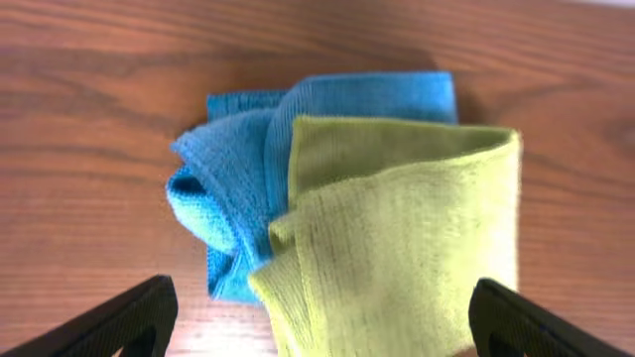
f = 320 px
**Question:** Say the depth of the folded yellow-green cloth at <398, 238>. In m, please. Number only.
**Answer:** 0.154

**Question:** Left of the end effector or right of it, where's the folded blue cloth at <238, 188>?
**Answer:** left

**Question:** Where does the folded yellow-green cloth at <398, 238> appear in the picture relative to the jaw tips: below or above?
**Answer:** above

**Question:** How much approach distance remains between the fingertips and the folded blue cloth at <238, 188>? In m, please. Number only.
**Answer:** 0.078

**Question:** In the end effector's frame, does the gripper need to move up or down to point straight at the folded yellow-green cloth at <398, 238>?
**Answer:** down

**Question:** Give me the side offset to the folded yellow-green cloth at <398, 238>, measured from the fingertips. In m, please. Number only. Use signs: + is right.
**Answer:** 0.038

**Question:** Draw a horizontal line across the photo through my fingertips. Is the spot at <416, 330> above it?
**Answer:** no

